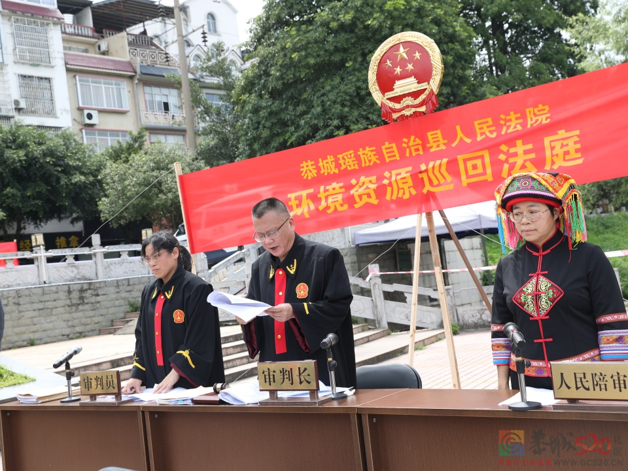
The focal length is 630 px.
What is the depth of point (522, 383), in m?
1.923
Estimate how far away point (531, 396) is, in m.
2.076
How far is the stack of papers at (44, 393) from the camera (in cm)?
323.4
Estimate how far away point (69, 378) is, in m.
3.070
